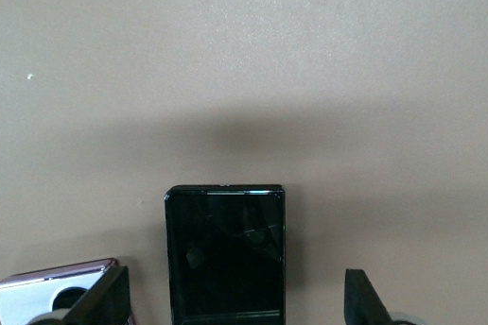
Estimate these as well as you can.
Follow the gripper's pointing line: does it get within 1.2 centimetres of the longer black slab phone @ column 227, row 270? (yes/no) No.
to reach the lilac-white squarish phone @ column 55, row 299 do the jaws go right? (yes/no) No.
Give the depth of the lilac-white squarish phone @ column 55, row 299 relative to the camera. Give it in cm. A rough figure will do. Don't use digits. Twenty-two centimetres.
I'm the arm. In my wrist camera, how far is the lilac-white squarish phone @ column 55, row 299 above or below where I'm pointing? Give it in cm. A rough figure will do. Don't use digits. Down four centimetres.
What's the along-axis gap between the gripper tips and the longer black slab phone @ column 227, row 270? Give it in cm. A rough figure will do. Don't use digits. Five centimetres.
